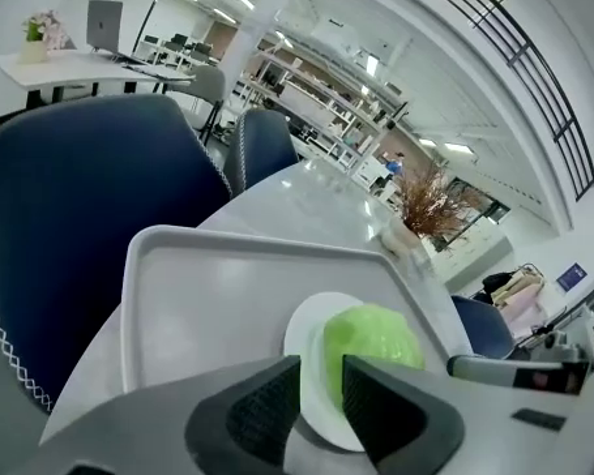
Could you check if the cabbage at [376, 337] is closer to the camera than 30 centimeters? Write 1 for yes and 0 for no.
1
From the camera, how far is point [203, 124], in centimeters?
Depth: 132.0 centimeters.
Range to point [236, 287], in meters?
It's roughly 0.176 meters from the lens.
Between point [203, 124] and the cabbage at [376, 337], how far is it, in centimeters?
Somewhere around 166.7 centimeters.
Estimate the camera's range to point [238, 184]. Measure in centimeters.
It's 44.9 centimeters away.
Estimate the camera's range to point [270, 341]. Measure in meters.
Maybe 0.155 meters.
